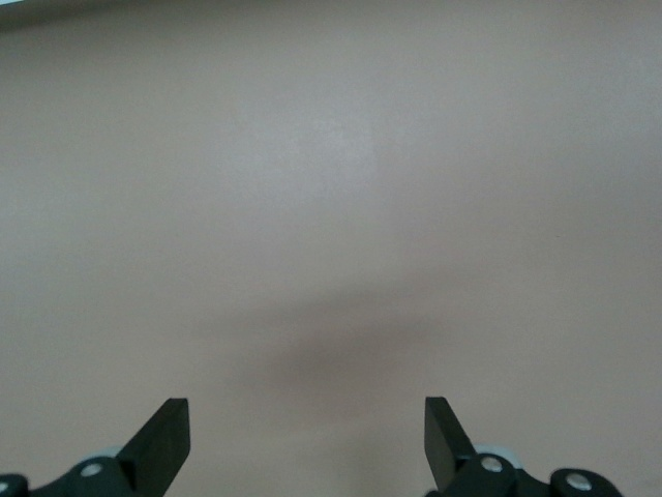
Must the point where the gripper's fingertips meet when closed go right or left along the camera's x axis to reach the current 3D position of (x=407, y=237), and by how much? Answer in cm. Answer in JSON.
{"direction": "right", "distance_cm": 12.0}

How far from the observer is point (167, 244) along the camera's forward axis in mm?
604

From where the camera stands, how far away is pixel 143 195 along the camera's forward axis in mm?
594

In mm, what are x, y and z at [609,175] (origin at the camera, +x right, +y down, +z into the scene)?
(416, -117, 599)

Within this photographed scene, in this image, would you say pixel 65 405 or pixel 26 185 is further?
pixel 65 405

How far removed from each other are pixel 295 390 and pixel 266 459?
128 mm

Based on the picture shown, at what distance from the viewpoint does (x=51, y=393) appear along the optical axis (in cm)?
63.1

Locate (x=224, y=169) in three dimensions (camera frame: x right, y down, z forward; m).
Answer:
(-0.161, -0.123, 0.591)

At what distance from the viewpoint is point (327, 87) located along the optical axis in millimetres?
578

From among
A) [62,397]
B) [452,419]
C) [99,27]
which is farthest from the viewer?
[62,397]

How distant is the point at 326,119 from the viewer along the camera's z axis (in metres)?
0.58

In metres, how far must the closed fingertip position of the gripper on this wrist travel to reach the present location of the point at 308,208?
0.46

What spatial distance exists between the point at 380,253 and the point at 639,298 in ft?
1.37

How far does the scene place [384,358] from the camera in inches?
24.85

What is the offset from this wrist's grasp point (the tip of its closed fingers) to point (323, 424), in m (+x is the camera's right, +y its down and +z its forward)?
(-0.007, 0.213, 0.480)

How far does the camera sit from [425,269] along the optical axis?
61.4 centimetres

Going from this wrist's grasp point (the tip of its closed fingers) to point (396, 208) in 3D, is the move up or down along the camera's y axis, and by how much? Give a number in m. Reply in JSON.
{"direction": "up", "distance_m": 0.129}

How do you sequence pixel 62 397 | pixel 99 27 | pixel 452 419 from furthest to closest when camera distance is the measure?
1. pixel 62 397
2. pixel 99 27
3. pixel 452 419

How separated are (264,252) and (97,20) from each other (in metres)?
0.40

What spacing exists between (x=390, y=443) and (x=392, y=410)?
58 mm

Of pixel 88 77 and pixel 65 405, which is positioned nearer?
pixel 88 77

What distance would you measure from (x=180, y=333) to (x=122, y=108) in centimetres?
34.6

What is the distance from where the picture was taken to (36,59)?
1.862 ft

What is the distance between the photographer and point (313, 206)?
59.9cm

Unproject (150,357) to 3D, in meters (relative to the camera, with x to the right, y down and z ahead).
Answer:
(-0.289, 0.164, 0.626)

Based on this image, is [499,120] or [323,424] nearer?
[499,120]

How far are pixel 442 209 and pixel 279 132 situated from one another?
0.875ft
